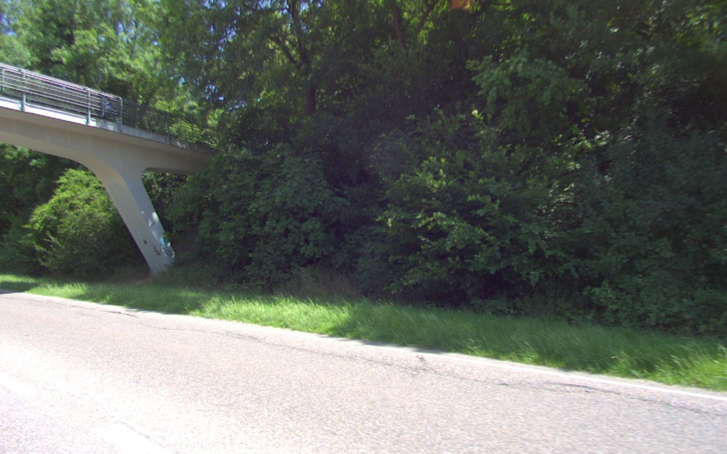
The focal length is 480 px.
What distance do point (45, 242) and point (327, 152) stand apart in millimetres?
15829

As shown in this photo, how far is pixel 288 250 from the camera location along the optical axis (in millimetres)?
14587

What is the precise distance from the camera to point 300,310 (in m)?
9.30

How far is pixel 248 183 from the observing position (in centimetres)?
1584

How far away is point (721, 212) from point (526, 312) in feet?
12.3

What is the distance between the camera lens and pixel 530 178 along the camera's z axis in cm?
1076

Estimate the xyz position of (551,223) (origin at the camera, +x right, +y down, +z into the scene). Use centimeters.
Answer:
(389, -7, 1015)

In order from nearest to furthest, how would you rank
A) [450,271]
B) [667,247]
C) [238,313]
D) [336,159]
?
[667,247]
[238,313]
[450,271]
[336,159]

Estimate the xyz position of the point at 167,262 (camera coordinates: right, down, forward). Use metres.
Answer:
(-8.55, 1.50, 20.67)

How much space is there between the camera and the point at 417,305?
425 inches

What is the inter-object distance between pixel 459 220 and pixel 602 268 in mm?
2990

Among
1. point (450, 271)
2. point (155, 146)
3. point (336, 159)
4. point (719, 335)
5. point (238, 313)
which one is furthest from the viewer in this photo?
point (155, 146)

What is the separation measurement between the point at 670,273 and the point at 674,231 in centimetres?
82

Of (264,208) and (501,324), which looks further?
(264,208)

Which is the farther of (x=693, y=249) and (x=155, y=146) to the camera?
(x=155, y=146)

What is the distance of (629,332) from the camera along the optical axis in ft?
24.6

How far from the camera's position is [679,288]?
8.78 m

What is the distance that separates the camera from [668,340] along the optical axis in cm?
700

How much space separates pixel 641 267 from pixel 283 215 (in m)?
9.64

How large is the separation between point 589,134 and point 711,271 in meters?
4.59

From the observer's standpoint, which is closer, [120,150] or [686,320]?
[686,320]

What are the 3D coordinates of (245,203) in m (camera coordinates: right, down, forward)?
(-3.94, -0.77, 16.03)

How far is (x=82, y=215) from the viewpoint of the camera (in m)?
22.6
